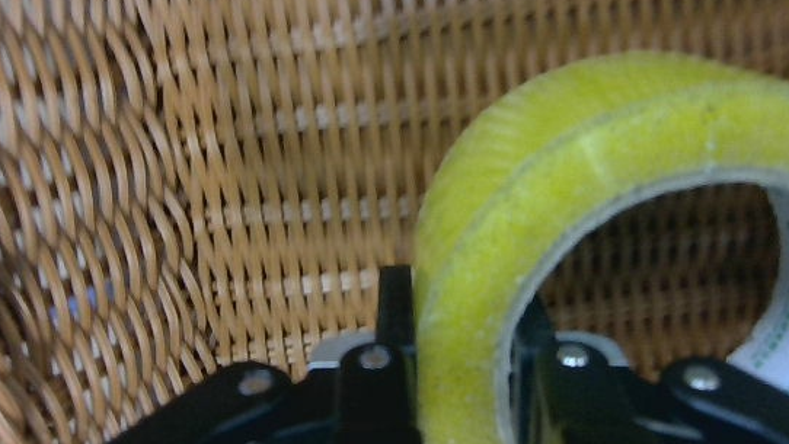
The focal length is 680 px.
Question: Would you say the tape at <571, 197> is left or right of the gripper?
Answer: To reach the tape at <571, 197>, the hand has to go right.

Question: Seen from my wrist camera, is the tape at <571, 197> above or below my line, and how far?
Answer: The up/down offset of the tape at <571, 197> from the tool axis, in the end effector's frame, is 4.0 cm up.

